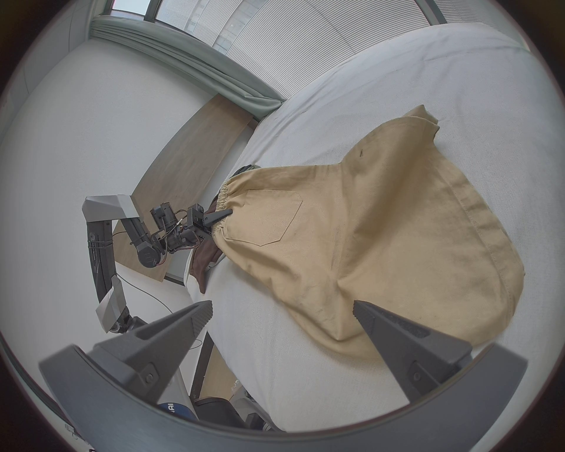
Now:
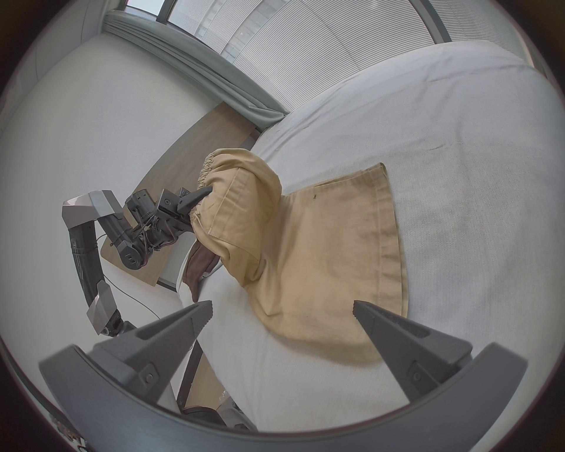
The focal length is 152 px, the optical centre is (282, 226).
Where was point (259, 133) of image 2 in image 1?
[257, 122]
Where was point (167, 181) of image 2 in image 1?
[168, 176]
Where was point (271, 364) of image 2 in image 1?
[282, 347]
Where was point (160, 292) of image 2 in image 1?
[168, 287]
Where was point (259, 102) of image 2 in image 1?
[255, 91]
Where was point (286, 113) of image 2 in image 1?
[283, 100]
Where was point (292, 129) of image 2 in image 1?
[291, 115]
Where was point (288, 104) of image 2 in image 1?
[285, 91]
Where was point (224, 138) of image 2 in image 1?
[221, 130]
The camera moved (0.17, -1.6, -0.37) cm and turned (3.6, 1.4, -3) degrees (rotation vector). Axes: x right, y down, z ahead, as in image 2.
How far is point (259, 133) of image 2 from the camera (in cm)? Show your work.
Same point in image 1: (257, 122)
Lens distortion: too large to triangulate
Depth by eye ≈ 131.8 cm
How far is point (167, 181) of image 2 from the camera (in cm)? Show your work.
Same point in image 1: (168, 176)
Lens distortion: too large to triangulate
Depth by eye ≈ 81.0 cm
